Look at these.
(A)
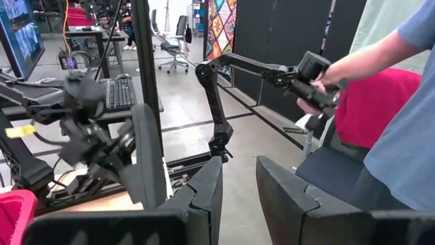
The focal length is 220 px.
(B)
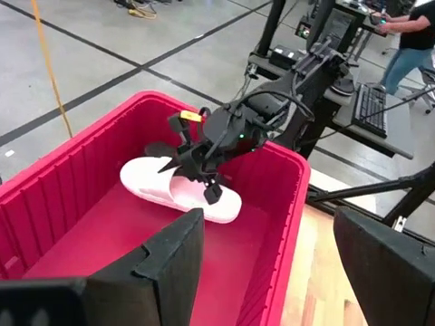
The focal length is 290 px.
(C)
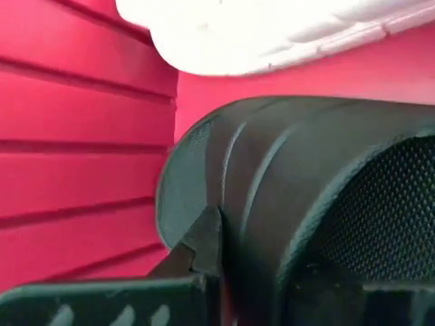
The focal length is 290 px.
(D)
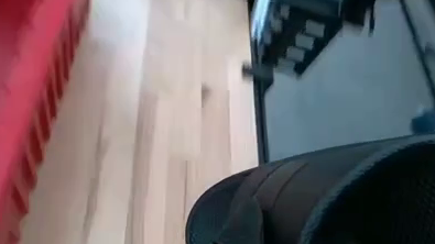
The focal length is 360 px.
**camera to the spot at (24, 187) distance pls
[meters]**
Along the camera's viewing axis, the spot at (24, 187) is 0.38 m out.

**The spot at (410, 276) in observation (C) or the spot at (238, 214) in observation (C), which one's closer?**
Comparing the spot at (238, 214) in observation (C) with the spot at (410, 276) in observation (C), the nearer to the camera is the spot at (238, 214) in observation (C).

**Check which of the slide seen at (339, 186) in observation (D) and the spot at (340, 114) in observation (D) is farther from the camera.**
Given the slide seen at (339, 186) in observation (D) and the spot at (340, 114) in observation (D), the farther one from the lens is the spot at (340, 114) in observation (D).

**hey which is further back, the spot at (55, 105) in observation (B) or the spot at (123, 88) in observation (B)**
Of the spot at (55, 105) in observation (B) and the spot at (123, 88) in observation (B), the one sitting further away is the spot at (123, 88) in observation (B).

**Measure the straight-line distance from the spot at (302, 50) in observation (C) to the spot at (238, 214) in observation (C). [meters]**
The distance from the spot at (302, 50) in observation (C) to the spot at (238, 214) in observation (C) is 0.07 m.

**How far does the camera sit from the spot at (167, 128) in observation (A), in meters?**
The depth of the spot at (167, 128) in observation (A) is 2.76 m.

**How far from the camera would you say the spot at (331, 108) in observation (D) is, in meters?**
The spot at (331, 108) in observation (D) is at a depth of 1.90 m.

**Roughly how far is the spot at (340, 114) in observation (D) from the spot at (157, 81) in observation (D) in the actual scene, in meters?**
In the real scene, the spot at (340, 114) in observation (D) and the spot at (157, 81) in observation (D) are separated by 1.54 m, point to point.

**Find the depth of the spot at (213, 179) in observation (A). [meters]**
Looking through the camera, the spot at (213, 179) in observation (A) is about 0.08 m away.

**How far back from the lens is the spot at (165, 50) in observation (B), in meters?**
The camera depth at the spot at (165, 50) in observation (B) is 3.36 m.

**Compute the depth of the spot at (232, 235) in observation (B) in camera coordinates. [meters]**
The distance from the camera to the spot at (232, 235) in observation (B) comes out to 0.72 m.

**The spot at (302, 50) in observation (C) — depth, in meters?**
The camera sees the spot at (302, 50) in observation (C) at a depth of 0.12 m.

